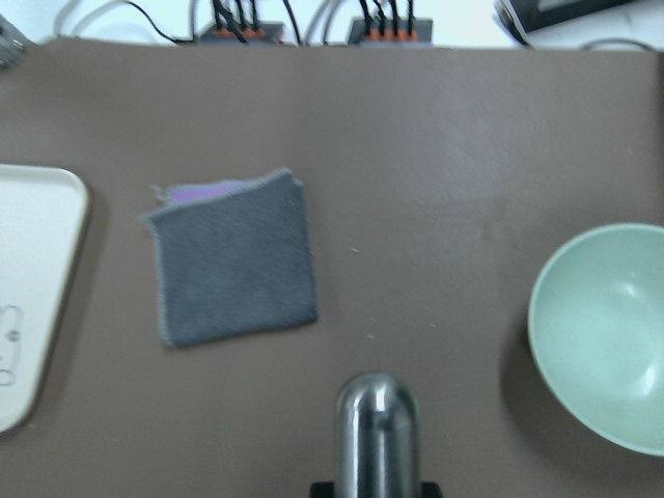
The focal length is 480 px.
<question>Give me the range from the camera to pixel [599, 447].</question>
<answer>About 12.4 inches</answer>
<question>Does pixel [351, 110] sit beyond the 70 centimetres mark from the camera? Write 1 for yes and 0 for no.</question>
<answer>0</answer>
